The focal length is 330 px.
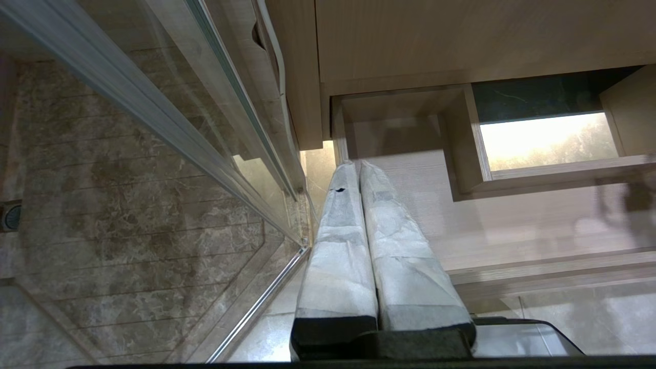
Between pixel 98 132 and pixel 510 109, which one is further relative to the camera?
pixel 98 132

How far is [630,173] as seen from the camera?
0.725 meters

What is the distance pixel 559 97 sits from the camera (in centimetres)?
81.9

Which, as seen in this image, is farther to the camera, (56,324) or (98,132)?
(98,132)

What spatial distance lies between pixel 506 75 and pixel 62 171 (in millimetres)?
1219

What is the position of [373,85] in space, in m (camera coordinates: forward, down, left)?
(0.585, -0.186, -0.079)

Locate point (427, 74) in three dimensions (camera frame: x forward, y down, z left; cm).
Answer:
(55.6, -19.7, -16.5)

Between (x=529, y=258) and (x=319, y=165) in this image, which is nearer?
(x=529, y=258)

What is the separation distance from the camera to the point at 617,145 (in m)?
0.768

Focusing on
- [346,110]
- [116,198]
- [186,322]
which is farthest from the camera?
[116,198]

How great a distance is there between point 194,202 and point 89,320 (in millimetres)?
416

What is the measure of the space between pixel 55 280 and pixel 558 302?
1.408 m

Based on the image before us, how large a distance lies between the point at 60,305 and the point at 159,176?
0.435 m

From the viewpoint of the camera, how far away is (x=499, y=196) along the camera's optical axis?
0.732m

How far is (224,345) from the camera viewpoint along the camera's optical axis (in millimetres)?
865

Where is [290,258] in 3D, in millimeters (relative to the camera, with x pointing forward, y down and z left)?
(924, 185, 105)

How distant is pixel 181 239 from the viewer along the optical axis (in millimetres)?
952

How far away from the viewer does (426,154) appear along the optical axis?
2.472 ft

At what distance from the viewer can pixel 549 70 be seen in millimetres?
586

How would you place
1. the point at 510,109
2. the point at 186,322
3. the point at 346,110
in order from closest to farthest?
the point at 346,110 < the point at 510,109 < the point at 186,322

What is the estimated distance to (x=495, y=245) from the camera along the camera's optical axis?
2.332ft

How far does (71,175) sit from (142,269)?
387 mm

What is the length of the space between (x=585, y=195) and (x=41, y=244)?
142.6 cm
